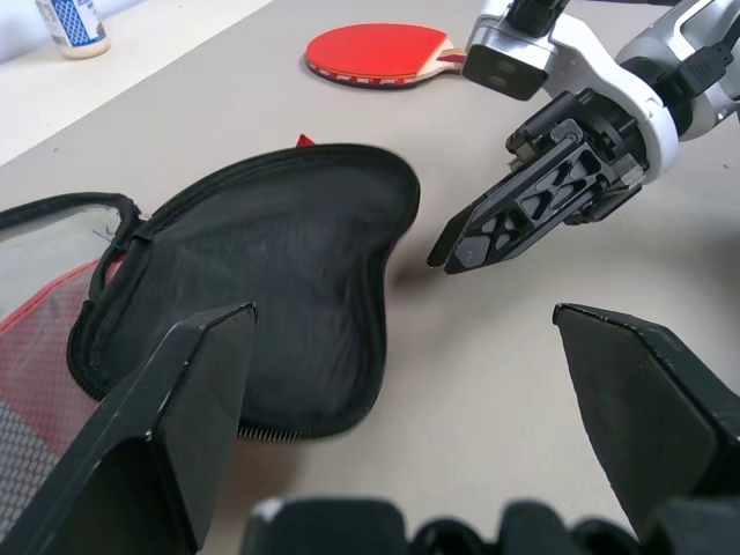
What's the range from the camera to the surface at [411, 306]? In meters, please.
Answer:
The camera is 0.238m from the surface at [411, 306].
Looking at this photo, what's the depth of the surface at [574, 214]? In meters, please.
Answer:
0.229m, roughly.
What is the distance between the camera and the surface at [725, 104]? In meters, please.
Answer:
The depth is 0.217m.
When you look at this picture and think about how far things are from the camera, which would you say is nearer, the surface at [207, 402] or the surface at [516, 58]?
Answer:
The surface at [207, 402] is closer to the camera.
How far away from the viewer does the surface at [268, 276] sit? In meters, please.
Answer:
Its depth is about 0.222m.
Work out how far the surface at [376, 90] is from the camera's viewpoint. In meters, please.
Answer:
I'd estimate 0.418m.
